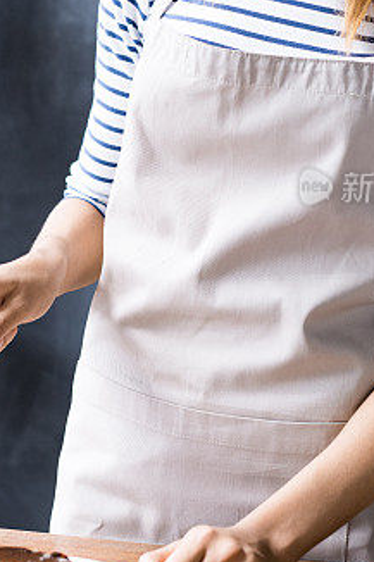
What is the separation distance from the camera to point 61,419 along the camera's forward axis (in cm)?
292

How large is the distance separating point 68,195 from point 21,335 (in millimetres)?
1033

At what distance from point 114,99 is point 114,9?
119 millimetres

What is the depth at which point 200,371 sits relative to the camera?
1.67 m

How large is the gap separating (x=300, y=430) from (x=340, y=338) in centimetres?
11

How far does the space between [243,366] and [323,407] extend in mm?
100

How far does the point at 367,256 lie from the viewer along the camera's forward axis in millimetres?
1651

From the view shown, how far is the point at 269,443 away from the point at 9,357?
1.35m

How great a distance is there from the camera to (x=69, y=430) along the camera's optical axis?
1.83m

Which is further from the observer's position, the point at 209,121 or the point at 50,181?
the point at 50,181

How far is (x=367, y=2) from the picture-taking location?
1658 mm

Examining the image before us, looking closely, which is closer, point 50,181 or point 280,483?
point 280,483

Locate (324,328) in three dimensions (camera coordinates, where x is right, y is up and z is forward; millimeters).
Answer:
(156, -53, 1649)

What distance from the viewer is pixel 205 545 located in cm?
129

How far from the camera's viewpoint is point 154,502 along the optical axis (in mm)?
1706

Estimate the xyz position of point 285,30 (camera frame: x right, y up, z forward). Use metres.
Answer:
(0.12, 0.30, 1.71)

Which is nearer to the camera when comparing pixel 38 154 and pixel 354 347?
pixel 354 347

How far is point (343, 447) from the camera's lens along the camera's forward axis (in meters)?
1.48

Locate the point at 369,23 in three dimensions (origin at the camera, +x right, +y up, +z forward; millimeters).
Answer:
(213, 300, 1670)

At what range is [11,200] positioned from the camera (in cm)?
290

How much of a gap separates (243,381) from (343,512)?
0.82 feet
